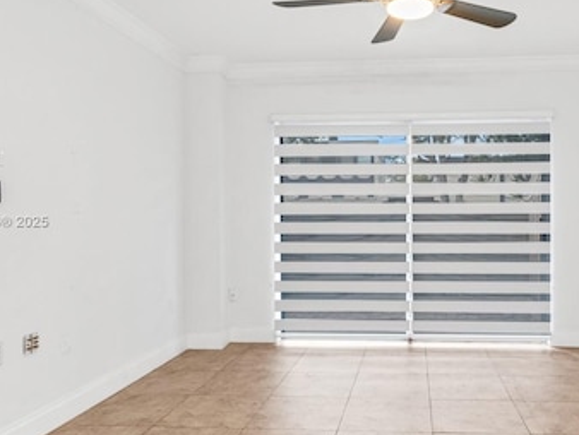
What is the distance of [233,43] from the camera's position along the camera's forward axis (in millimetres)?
4723

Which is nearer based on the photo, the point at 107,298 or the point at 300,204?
the point at 107,298

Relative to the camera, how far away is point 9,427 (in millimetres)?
3082

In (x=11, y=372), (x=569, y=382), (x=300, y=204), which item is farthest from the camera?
(x=300, y=204)

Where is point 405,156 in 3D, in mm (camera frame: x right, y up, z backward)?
(1127, 587, -5133)

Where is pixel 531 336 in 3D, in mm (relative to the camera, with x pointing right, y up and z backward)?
(2287, -1123, -4825)

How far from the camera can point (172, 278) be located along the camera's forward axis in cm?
498

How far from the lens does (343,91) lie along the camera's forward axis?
5197mm

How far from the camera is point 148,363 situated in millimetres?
4524

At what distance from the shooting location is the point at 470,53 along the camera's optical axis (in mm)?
4656

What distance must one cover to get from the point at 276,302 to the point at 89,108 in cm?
247

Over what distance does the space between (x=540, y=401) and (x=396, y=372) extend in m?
1.16

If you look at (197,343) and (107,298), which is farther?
(197,343)

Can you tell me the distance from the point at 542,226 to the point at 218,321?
3.16m

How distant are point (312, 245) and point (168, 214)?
1.33 m

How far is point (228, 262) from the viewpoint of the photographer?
5.43 m

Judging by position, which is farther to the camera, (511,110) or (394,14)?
(511,110)

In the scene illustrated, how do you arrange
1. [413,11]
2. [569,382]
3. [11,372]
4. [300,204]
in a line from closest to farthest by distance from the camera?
1. [413,11]
2. [11,372]
3. [569,382]
4. [300,204]

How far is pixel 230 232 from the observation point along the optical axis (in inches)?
213

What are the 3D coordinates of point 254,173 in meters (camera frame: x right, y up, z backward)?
(-0.31, 0.42, -5.38)

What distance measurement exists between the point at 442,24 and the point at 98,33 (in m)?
2.42

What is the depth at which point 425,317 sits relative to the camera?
16.8 feet

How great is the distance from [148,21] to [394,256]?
2888mm
